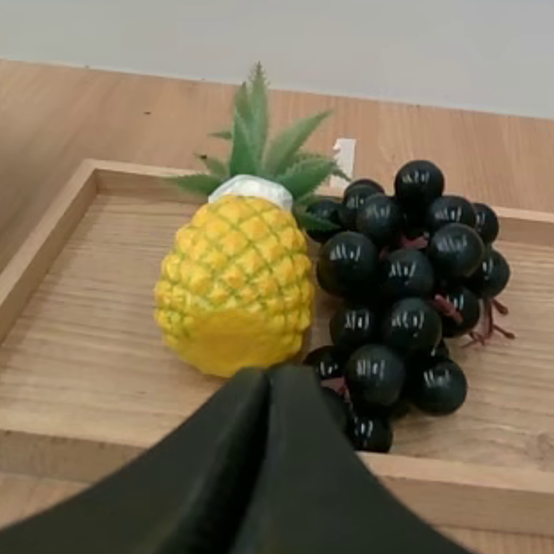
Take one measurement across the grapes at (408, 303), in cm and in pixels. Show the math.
Real span ≈ 9.9 cm
Edge pixels: (408, 162), (408, 407)
Span in pixels = 407 - 162 = 245 px
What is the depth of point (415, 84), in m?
0.481
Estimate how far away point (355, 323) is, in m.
0.247
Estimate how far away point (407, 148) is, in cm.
43.7
